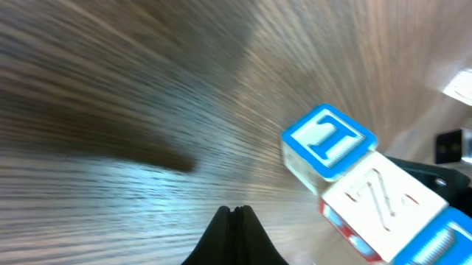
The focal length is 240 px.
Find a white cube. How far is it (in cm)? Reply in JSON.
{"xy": [327, 140], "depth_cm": 10.5}
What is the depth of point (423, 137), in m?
0.434
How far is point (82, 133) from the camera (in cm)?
5.6
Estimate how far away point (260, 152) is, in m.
0.113
